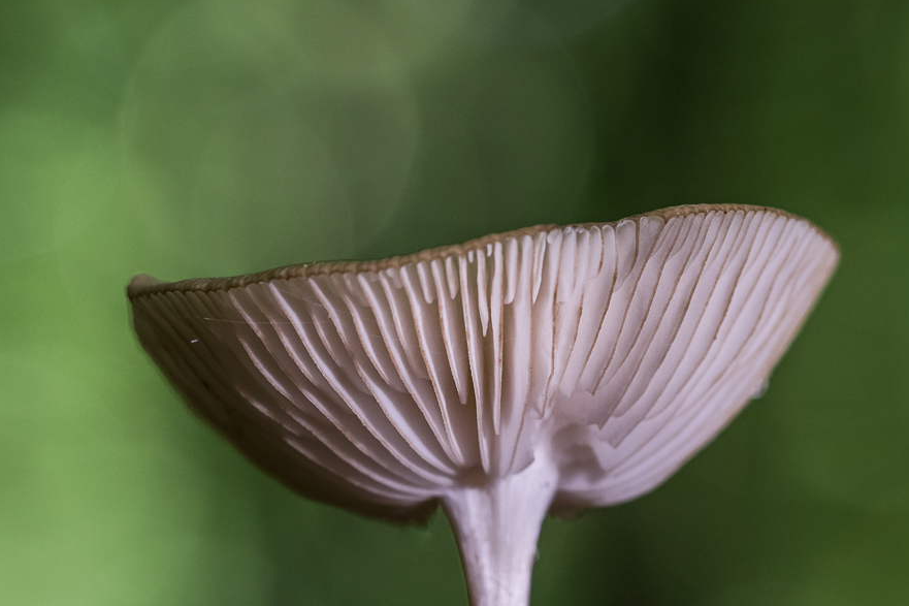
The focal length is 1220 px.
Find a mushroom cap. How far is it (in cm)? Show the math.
Position in the image: (494, 355)
Endpoints: (185, 391), (804, 319)
Size in pixels = √((804 − 185)² + (391 − 319)²) = 623 px
Physical size ≈ 4.4 cm
Depth = focal length × physical size ÷ size in pixels = 1220 × 4.4 ÷ 623 = 8.6 cm
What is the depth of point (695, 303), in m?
0.084
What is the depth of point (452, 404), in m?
0.088
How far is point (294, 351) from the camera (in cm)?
8.3
